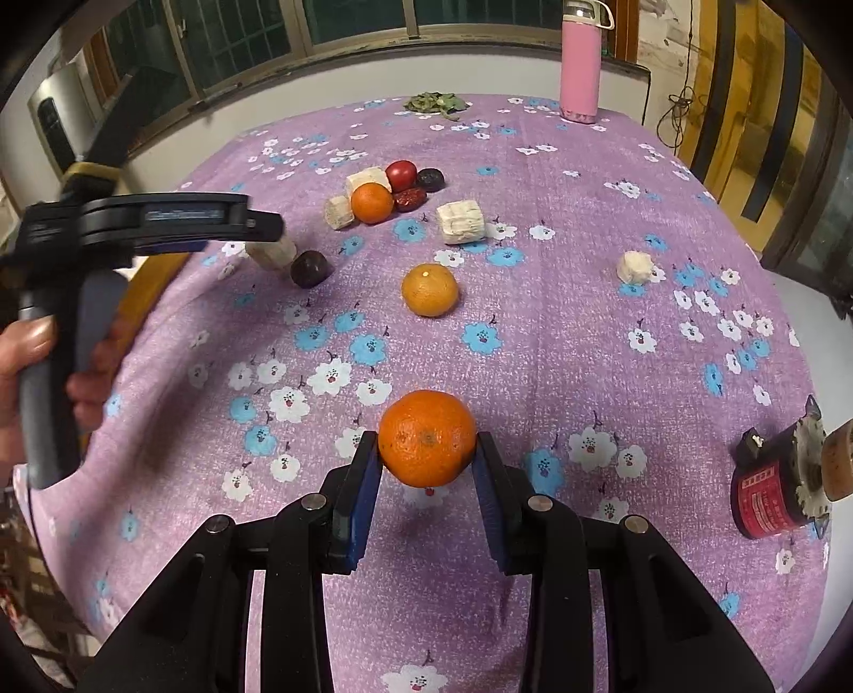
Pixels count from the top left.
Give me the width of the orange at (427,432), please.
~3.3 cm
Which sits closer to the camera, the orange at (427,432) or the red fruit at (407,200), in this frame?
the orange
